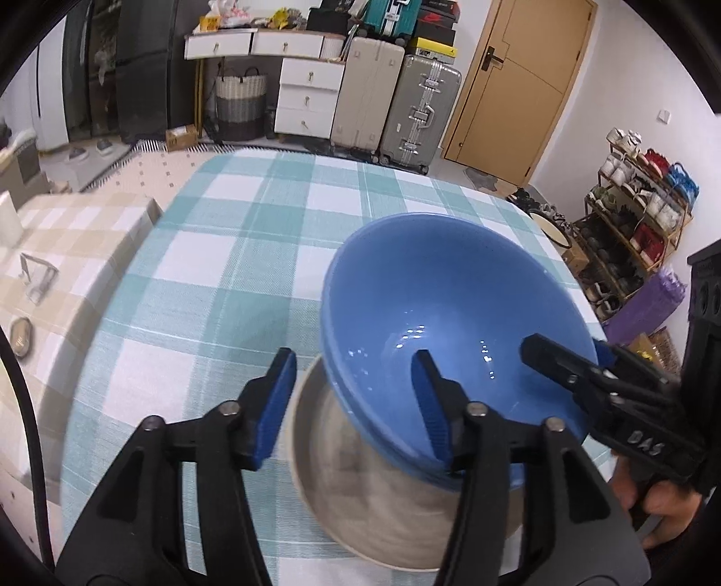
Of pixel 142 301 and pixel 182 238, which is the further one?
pixel 182 238

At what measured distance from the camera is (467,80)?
183.4cm

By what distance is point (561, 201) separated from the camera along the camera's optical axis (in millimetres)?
2074

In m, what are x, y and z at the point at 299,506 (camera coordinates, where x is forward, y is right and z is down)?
(0.172, -0.043, 0.188)

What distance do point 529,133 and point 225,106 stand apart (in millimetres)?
2773

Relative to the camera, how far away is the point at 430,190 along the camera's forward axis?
605 millimetres

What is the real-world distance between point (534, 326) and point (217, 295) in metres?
0.331

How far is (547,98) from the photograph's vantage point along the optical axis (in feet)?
5.667

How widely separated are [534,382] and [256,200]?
46.0 cm

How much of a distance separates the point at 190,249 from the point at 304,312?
0.187 m

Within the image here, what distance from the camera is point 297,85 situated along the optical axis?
1472 mm

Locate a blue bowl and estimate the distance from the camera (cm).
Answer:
[455, 311], 23.3 cm

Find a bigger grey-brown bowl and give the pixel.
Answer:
(361,505)

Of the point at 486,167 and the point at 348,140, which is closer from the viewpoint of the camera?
the point at 348,140

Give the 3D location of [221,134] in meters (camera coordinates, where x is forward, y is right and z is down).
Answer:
(1.784, -1.021, -1.166)

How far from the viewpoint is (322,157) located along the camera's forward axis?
599 millimetres

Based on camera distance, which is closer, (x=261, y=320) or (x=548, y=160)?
(x=261, y=320)

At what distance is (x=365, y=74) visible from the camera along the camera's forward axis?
1378mm

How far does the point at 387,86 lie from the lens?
4.693ft
